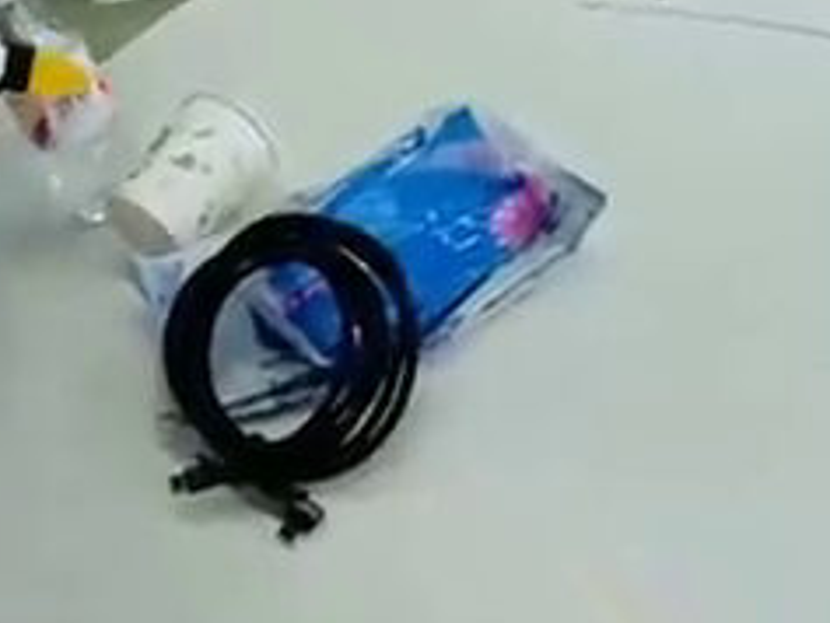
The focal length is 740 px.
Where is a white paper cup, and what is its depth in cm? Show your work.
Position in the image: (215, 162)
Edges: (145, 253), (248, 116)
Apparent size = √((248 − 145)² + (253 − 116)²) = 171 px
Real size ≈ 9.4 cm
Distance from the camera = focal length × real size / apparent size = 740 × 9.4 / 171 = 40.7 cm
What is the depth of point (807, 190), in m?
0.310
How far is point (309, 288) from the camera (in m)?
0.326
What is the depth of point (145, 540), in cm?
28.9
